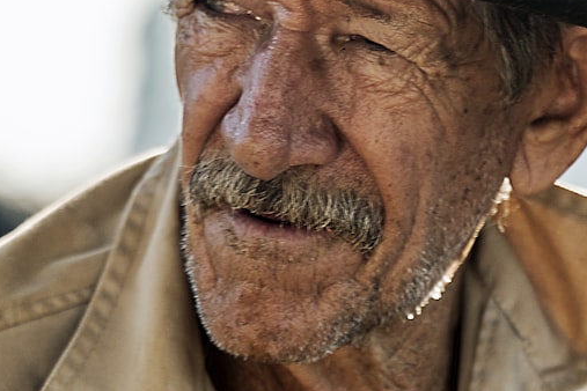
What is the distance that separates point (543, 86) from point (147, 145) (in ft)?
18.5

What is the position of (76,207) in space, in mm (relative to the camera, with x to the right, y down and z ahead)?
(-421, 24, 2888)

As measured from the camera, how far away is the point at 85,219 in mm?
2894

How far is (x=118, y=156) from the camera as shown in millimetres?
8023

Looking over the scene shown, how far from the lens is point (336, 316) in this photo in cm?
256

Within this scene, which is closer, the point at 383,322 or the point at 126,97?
the point at 383,322

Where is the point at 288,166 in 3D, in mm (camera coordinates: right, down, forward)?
(-8, -49, 2457)

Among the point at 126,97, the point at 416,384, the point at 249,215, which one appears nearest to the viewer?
the point at 249,215

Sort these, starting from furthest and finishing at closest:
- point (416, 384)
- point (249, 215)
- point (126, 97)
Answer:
point (126, 97), point (416, 384), point (249, 215)

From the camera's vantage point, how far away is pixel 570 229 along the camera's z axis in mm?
3110

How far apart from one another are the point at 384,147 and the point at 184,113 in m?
0.35

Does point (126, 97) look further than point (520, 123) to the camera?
Yes

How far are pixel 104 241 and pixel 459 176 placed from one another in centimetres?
70

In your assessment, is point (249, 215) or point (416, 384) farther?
point (416, 384)

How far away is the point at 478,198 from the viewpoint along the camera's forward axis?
9.12ft

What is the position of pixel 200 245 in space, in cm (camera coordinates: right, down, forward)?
(-16, 9, 254)

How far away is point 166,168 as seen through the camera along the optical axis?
2.87 metres

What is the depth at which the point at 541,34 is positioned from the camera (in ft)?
8.95

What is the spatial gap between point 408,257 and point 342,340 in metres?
0.21

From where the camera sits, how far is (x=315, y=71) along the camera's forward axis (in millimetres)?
2488

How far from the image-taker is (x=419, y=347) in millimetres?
2944

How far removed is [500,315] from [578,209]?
0.28 metres

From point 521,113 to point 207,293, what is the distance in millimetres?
710
